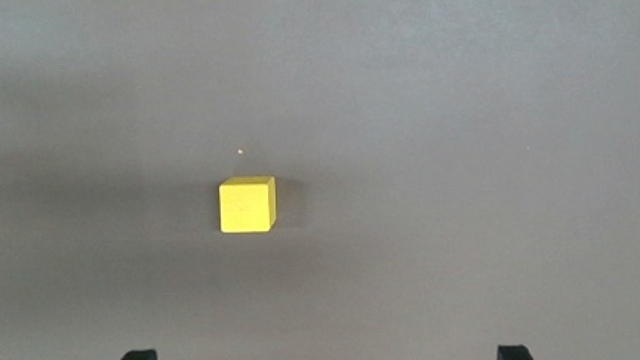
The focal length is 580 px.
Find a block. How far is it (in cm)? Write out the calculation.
Pixel: (246, 197)
Edges: (220, 204), (274, 204)
Size in pixels = 274 - 220 = 54 px
Physical size ≈ 5.3 cm
Distance from the camera = focal length × physical size / size in pixels = 580 × 5.3 / 54 = 56.9 cm
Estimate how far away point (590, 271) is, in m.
0.63
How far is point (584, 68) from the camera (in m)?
0.61
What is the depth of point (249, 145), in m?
0.61
